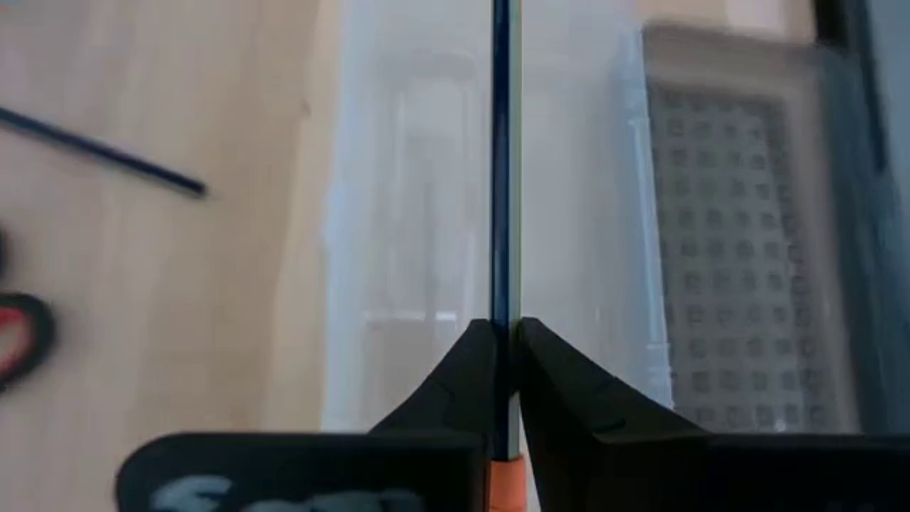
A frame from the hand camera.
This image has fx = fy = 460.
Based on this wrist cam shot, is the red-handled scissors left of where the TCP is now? Yep
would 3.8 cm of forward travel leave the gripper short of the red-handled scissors Yep
